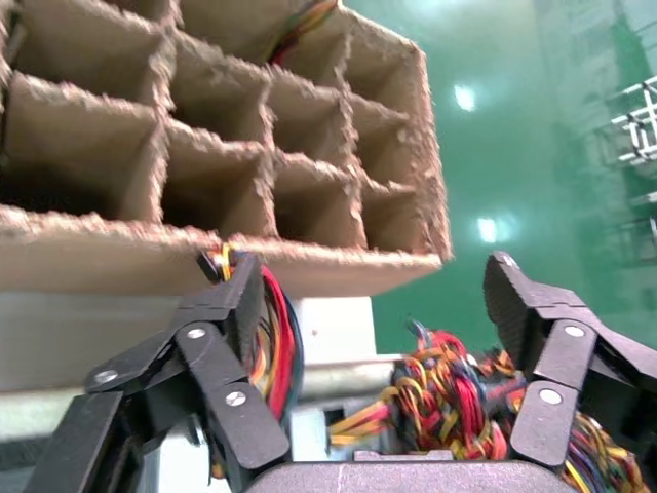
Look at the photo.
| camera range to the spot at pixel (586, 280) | 2.504 metres |
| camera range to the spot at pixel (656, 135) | 3.007 metres |
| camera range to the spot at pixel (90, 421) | 0.086 metres |
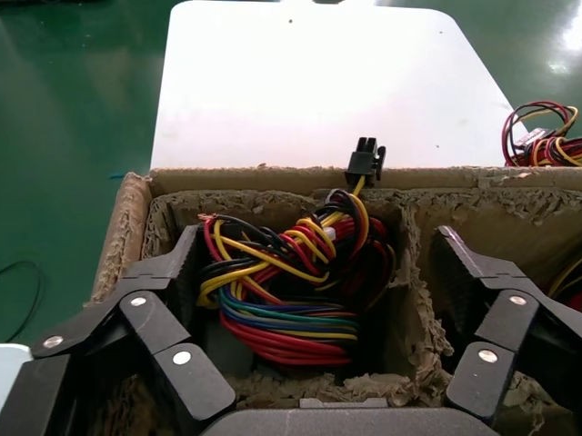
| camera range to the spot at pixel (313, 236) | 0.157 metres |
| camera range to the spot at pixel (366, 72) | 0.698 metres |
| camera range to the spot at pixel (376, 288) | 0.172 metres |
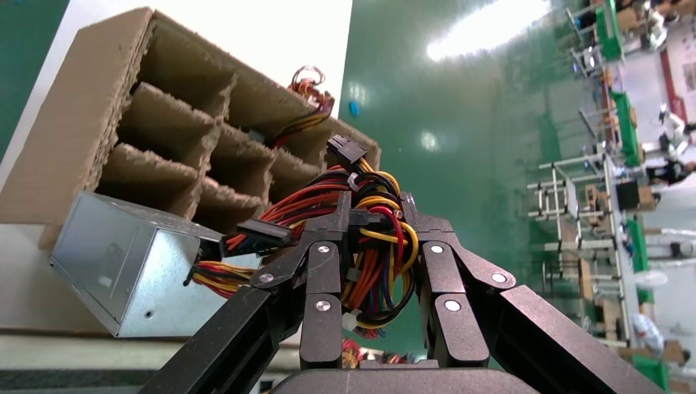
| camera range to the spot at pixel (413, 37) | 2.627 metres |
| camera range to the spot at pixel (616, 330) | 3.194 metres |
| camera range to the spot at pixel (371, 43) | 2.272 metres |
